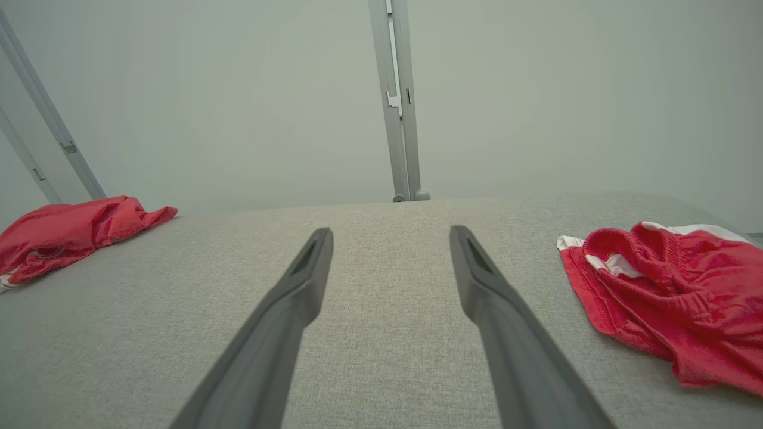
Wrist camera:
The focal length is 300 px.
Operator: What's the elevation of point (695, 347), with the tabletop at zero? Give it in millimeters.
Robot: 16
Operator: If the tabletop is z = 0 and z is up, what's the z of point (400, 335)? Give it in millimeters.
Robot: 0
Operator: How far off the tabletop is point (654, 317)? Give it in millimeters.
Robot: 20
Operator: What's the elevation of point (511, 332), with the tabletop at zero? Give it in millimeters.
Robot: 147
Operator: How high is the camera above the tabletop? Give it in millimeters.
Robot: 209
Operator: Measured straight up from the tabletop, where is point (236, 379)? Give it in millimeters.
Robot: 155
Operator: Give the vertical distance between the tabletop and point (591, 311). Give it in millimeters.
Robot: 0
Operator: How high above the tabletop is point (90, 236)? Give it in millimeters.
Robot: 17
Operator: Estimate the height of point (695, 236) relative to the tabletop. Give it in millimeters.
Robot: 31
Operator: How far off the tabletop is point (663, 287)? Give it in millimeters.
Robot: 21
